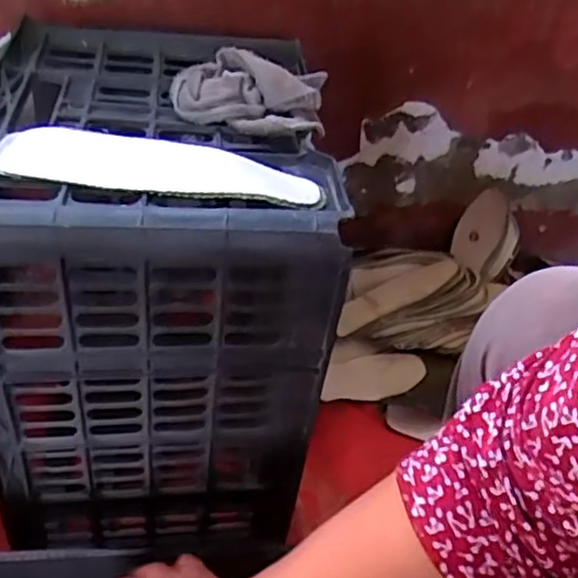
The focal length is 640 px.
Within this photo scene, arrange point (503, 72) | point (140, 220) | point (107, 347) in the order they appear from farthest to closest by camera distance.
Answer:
point (503, 72)
point (107, 347)
point (140, 220)

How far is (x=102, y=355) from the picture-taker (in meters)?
0.484

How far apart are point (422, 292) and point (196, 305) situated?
577mm

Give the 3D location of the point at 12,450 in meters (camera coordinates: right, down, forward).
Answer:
(-0.228, 0.133, 0.539)

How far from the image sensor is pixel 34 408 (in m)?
0.518

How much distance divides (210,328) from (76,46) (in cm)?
33.7

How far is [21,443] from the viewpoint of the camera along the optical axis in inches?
21.05

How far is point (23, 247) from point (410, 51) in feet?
1.975

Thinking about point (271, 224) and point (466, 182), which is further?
point (466, 182)

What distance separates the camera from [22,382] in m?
0.486

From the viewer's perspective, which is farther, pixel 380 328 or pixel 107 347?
pixel 380 328

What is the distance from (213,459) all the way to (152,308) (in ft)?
0.673

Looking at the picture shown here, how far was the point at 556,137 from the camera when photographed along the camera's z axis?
0.982m

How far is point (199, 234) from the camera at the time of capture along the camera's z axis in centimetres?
40.9

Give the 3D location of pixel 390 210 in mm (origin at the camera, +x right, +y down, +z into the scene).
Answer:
(161, -126, 1022)

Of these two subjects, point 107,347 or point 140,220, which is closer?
point 140,220

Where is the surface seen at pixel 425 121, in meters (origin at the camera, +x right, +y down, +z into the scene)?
(0.194, -0.239, 0.906)

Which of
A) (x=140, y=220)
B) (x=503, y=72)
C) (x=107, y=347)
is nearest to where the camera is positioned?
(x=140, y=220)

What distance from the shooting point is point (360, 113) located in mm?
880

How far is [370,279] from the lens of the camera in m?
1.011

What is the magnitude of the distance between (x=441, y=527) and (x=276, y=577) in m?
0.128

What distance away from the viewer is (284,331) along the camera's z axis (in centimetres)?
49.4

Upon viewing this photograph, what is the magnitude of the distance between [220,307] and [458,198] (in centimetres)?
67.4
